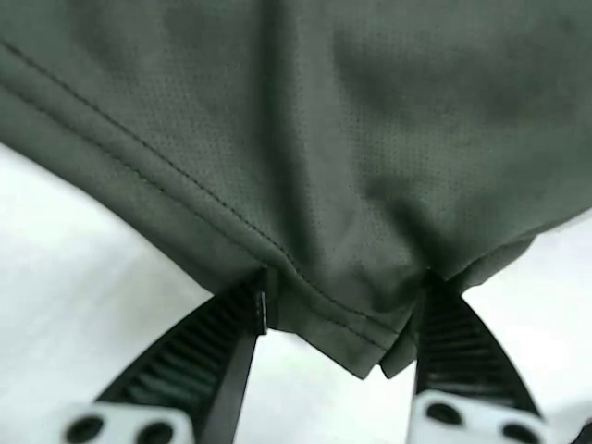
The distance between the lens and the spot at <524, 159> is 5 in.
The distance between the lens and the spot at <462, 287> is 5 in.
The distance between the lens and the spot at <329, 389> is 6 in.
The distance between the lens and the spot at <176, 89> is 4 in.
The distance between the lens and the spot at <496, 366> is 3 in.
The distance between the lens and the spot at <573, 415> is 8 in.
